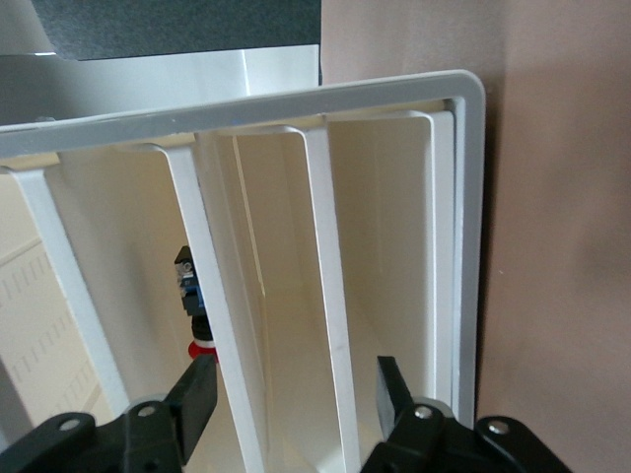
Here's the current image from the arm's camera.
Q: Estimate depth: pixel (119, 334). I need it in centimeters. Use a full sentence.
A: Along the camera's viewing axis, pixel (119, 334) is 22 centimeters out.
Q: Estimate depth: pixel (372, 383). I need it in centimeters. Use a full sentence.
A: Along the camera's viewing axis, pixel (372, 383) is 34 centimeters out.
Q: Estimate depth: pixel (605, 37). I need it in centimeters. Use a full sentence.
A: Along the camera's viewing axis, pixel (605, 37) is 13 centimeters out.
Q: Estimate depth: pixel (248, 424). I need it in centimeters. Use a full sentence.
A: Along the camera's viewing axis, pixel (248, 424) is 24 centimeters out.
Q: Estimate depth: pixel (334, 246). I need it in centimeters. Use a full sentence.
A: Along the camera's viewing axis, pixel (334, 246) is 20 centimeters out.
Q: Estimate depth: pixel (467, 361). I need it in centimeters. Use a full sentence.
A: Along the camera's viewing axis, pixel (467, 361) is 25 centimeters out.
